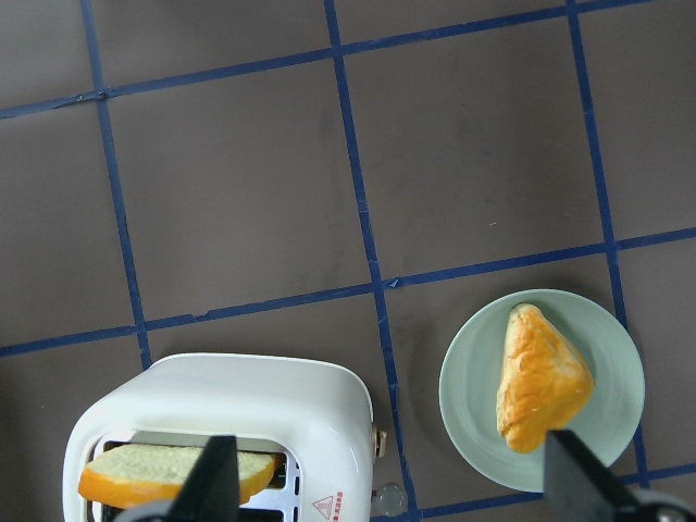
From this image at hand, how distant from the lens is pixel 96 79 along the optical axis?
1.663 feet

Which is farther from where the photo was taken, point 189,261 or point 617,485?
point 189,261

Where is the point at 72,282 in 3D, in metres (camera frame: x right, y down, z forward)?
(-0.290, 0.025, 0.515)

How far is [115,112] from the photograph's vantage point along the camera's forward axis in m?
0.508

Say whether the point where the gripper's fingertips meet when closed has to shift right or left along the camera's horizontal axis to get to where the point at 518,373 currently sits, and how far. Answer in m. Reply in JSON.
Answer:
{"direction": "right", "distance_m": 0.142}

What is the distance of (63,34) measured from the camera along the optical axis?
1.658 ft

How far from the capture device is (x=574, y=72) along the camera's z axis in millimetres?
502

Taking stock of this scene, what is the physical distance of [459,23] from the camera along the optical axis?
502 millimetres

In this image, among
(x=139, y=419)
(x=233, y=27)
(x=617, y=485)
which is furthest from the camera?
(x=233, y=27)

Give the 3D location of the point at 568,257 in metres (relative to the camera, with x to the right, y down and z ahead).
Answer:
(0.216, -0.001, 0.509)

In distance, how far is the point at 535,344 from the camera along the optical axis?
470 millimetres

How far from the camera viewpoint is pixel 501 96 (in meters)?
0.504

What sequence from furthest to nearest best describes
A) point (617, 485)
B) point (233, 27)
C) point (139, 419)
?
1. point (233, 27)
2. point (139, 419)
3. point (617, 485)

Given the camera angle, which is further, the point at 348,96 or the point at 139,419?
the point at 348,96

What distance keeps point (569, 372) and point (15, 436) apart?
0.562 metres

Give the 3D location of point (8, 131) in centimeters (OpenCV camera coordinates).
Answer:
(-35.3, -12.9, 51.0)

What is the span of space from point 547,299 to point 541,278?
24mm

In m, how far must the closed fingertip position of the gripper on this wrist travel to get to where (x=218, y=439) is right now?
0.054

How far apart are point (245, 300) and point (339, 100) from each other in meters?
0.224

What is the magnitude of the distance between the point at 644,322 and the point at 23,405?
645mm

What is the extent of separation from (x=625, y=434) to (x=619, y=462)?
4.0 cm

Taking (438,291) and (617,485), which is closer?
(617,485)

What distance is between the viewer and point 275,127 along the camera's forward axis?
50.7 centimetres

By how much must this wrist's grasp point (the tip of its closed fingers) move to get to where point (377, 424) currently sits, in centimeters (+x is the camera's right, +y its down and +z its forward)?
(1.3, 11.1, 35.7)

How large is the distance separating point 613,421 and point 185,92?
1.778 feet

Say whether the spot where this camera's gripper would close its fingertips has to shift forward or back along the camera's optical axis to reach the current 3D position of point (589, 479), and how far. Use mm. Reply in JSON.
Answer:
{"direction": "back", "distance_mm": 42}

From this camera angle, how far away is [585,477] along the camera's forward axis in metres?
0.120
